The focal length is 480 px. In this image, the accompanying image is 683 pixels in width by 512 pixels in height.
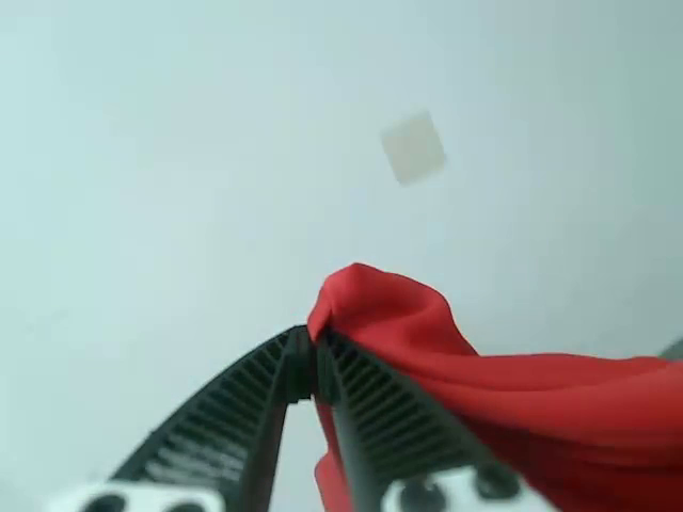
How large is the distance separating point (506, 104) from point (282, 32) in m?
0.232

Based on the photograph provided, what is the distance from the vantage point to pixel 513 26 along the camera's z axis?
1.550 feet

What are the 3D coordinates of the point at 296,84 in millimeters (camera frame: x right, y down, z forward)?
(-40, -158, 439)

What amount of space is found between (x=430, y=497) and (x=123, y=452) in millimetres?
498

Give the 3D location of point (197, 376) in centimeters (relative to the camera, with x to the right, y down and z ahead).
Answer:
(-14.0, 11.7, 47.8)

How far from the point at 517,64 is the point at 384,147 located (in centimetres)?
15.7

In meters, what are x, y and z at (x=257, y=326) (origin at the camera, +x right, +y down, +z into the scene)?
(-0.082, 0.070, 0.485)

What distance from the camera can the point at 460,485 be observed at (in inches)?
2.91

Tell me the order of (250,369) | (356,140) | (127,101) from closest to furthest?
(250,369) → (127,101) → (356,140)

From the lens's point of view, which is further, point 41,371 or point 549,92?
point 549,92

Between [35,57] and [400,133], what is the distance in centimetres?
32.2

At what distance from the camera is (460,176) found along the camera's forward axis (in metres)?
0.499

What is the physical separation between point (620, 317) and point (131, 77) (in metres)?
0.573

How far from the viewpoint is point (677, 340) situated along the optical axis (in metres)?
0.583

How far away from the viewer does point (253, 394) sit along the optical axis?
0.334 ft

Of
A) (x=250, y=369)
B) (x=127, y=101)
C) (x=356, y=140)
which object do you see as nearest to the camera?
(x=250, y=369)

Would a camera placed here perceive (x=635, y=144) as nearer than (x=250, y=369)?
No

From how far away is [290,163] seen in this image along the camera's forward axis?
0.457m

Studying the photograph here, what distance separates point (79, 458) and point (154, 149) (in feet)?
1.005

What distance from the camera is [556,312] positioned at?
0.552 metres

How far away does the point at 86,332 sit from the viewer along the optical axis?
44.4cm

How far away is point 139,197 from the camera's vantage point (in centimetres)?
42.8

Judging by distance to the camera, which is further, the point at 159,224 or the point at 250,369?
the point at 159,224
